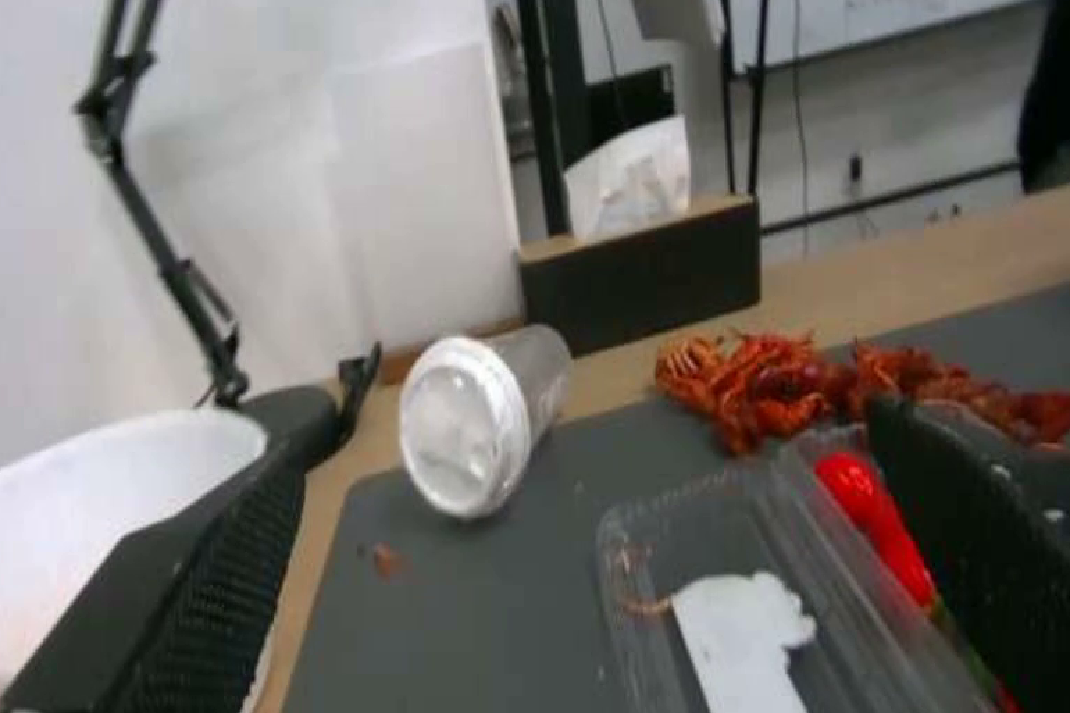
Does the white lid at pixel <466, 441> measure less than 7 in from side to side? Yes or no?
Yes.
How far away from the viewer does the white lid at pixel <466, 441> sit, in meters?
0.41
